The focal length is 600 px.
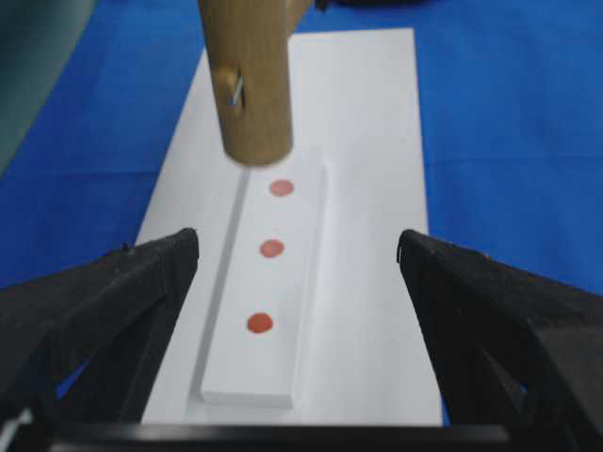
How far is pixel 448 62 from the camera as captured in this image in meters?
0.580

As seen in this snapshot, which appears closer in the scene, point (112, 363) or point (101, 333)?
point (101, 333)

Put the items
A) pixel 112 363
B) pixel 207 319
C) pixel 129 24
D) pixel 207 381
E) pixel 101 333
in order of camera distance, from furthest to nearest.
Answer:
pixel 129 24, pixel 207 319, pixel 207 381, pixel 112 363, pixel 101 333

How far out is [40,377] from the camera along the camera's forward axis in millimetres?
90

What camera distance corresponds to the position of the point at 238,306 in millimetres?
388

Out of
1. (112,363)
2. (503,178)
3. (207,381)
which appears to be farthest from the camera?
(503,178)

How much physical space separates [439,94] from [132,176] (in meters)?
0.285

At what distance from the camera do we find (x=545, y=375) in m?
0.088

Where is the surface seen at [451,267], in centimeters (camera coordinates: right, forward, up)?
(3.3, 12.5, -0.9)

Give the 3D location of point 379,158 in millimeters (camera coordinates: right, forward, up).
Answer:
(73, 496, 53)

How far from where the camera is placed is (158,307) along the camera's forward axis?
0.143 m

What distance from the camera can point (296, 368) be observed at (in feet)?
1.162

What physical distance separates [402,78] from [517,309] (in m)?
0.495

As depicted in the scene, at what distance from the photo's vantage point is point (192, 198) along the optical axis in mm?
487

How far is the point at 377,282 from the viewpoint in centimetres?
41.1

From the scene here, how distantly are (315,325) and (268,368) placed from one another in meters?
0.051

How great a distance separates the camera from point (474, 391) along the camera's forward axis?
0.412 ft

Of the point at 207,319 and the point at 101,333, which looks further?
the point at 207,319

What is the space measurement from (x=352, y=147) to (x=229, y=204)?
0.117m

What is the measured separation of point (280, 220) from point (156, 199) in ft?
0.390

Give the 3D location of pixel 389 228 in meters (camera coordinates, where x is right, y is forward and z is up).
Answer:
(0.073, 0.442, -0.004)

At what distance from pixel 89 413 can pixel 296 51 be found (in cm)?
54.4

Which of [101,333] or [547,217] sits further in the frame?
[547,217]
